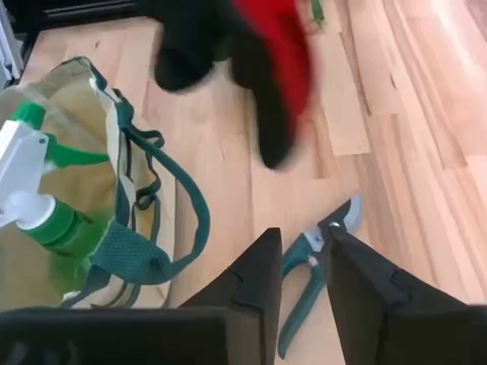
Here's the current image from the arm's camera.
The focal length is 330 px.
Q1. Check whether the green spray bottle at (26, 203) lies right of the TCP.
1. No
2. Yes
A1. 1

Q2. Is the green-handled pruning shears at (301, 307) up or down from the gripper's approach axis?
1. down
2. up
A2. 1

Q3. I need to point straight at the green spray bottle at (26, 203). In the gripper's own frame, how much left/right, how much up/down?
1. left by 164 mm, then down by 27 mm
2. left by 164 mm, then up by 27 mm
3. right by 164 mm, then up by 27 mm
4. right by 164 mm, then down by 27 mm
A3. 1

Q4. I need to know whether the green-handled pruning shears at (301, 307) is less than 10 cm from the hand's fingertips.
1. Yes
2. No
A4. 2

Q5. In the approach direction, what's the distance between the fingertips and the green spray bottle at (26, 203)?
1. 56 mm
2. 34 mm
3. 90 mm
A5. 3

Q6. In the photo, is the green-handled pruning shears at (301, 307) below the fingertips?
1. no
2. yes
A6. 2

